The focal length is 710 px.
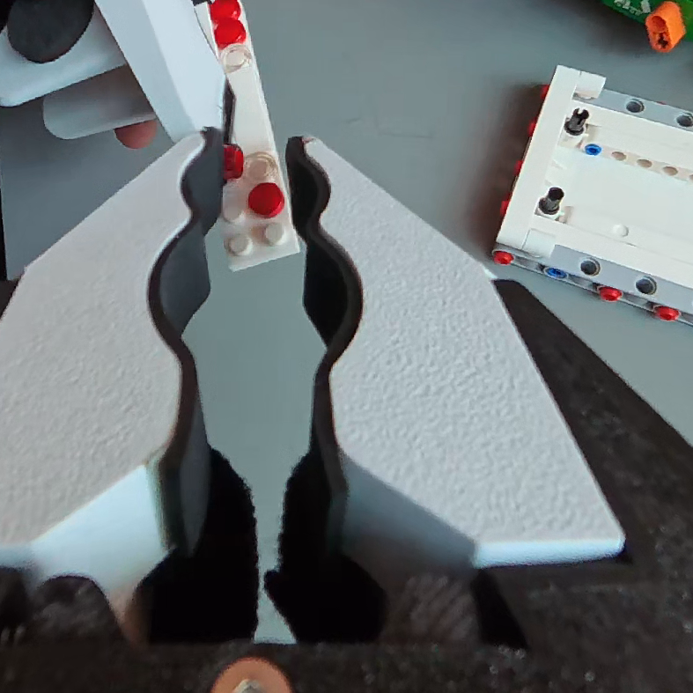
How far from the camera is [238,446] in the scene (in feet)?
0.70

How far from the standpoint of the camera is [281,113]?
0.818ft

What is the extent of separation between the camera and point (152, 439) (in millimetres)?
74

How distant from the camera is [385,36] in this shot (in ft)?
0.85

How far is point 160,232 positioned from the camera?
0.326ft

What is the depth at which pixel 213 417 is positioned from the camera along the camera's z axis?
0.22m

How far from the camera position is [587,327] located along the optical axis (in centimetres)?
22.6

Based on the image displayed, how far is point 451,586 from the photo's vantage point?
66 millimetres

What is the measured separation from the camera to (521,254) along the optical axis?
0.734 feet
